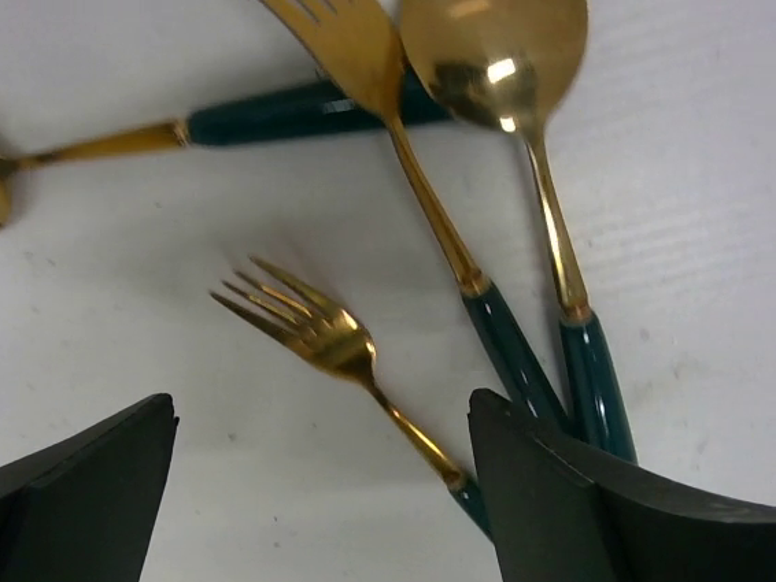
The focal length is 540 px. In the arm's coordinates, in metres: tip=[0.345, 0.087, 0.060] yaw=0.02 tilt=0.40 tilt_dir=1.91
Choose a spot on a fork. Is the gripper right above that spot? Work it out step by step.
Fork: at (314, 327)
Spot straight below the gripper: (336, 346)
Gap right in the image ≈ -0.007 m
Gap up in the image ≈ 0.007 m
Image right, in the arm's axes = (cos(yaw), sin(yaw)) = (cos(0.02), sin(0.02)) = (1.000, 0.020)
Image up, in the arm's axes = (-sin(yaw), cos(yaw)) = (-0.020, 1.000)
Move = gap right × image right + gap up × image up = -0.007 × (1.000, 0.020) + 0.007 × (-0.020, 1.000) = (-0.007, 0.007) m
Goal = tip + move = (0.345, 0.087) + (-0.007, 0.007) = (0.338, 0.094) m
Length of the move = √((-0.007)² + 0.007²) = 0.010 m
Lined up (within 0.02 m)? 0.010 < 0.02, so yes
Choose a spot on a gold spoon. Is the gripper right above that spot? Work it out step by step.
Gold spoon: at (496, 60)
Spot straight below the gripper: (336, 346)
Gap right in the image ≈ 0.039 m
Gap up in the image ≈ 0.084 m
Image right, in the arm's axes = (cos(yaw), sin(yaw)) = (cos(0.02), sin(0.02)) = (1.000, 0.020)
Image up, in the arm's axes = (-sin(yaw), cos(yaw)) = (-0.020, 1.000)
Move = gap right × image right + gap up × image up = 0.039 × (1.000, 0.020) + 0.084 × (-0.020, 1.000) = (0.037, 0.085) m
Goal = tip + move = (0.345, 0.087) + (0.037, 0.085) = (0.382, 0.172) m
Length of the move = √(0.037² + 0.085²) = 0.093 m
Lined up (within 0.02 m)? 0.093 ≥ 0.02, so no
